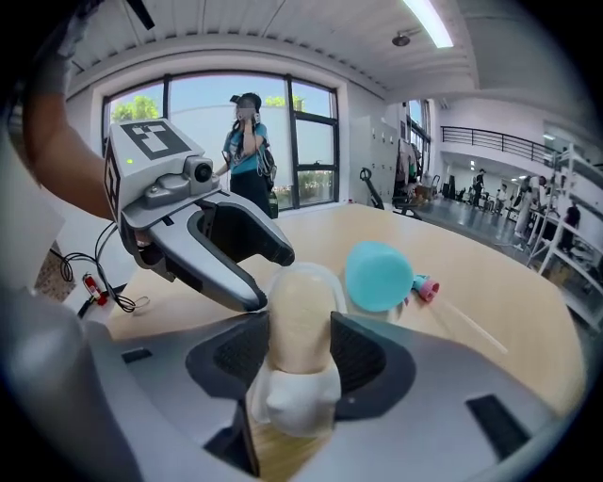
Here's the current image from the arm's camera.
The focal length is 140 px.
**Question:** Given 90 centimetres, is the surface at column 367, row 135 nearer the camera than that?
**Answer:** No.

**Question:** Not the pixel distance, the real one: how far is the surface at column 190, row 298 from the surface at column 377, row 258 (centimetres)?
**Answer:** 29.6 centimetres.

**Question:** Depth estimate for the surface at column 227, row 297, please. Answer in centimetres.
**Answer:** 8.0 centimetres.

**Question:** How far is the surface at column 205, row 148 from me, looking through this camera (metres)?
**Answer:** 1.421 metres.

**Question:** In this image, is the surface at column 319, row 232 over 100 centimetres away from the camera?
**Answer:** No.

